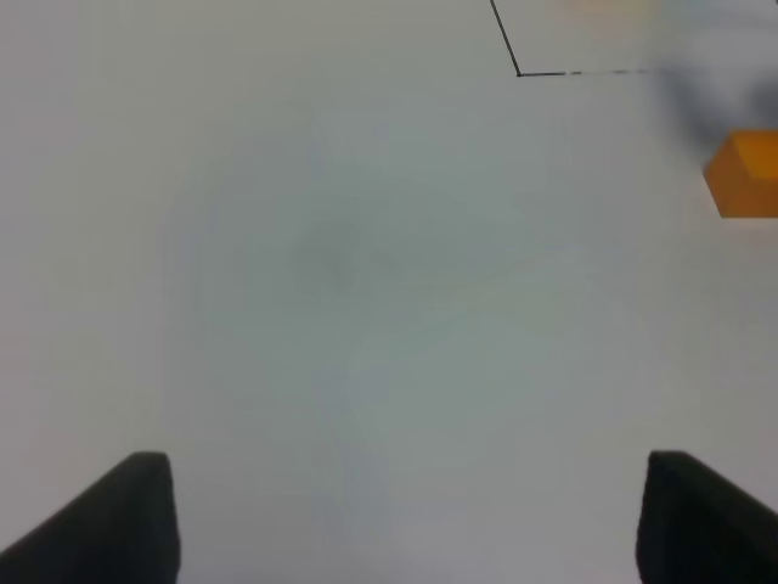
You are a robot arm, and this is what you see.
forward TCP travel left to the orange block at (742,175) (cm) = 32.4
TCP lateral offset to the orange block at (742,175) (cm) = right: 20.1
